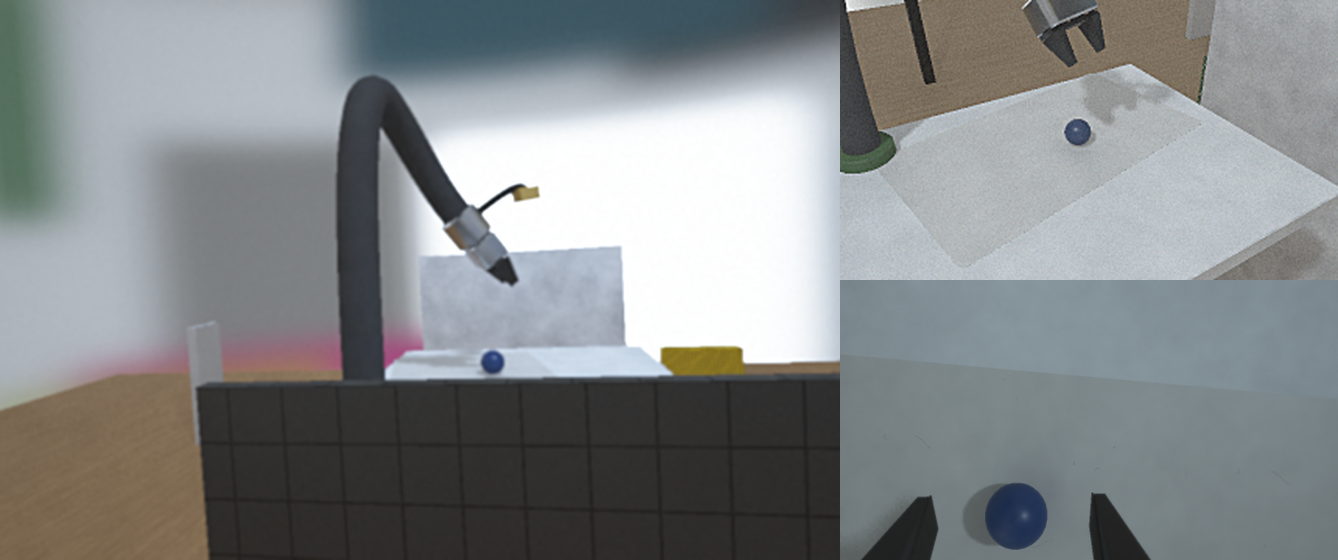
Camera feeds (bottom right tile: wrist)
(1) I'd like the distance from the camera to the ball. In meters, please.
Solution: 0.245 m
